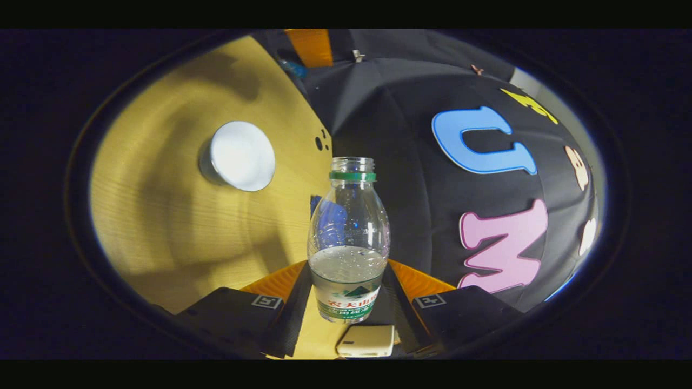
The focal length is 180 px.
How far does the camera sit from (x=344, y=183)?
0.111 meters

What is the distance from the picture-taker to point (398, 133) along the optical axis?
1.775ft

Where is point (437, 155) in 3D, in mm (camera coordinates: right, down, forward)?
(313, -211, 504)

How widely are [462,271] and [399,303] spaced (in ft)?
1.548

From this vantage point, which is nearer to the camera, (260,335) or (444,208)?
(260,335)

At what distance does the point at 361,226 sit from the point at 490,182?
55.7 centimetres

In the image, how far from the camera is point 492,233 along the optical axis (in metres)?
0.367

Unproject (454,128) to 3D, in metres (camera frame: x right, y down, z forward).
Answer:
(0.388, -0.324, 0.462)

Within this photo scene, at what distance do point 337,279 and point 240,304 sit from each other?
6.6cm

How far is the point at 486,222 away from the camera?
1.261 feet

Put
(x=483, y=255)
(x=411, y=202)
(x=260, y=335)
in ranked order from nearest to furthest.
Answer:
(x=260, y=335), (x=483, y=255), (x=411, y=202)

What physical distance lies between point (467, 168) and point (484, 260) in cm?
33.2

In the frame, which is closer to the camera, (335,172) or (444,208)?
(335,172)

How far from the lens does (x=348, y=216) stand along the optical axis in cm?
10.8

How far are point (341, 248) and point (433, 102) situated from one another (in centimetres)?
68.0

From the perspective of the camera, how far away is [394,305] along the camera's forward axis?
9.2cm

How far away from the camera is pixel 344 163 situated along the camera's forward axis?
10.7 centimetres

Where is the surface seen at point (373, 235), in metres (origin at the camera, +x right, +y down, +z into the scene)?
(0.020, 0.017, 0.110)

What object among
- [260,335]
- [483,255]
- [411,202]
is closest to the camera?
[260,335]

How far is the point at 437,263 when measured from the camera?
45.1cm

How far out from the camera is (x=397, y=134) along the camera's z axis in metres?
0.543

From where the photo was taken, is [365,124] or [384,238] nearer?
[384,238]

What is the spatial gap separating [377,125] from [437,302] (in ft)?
2.078
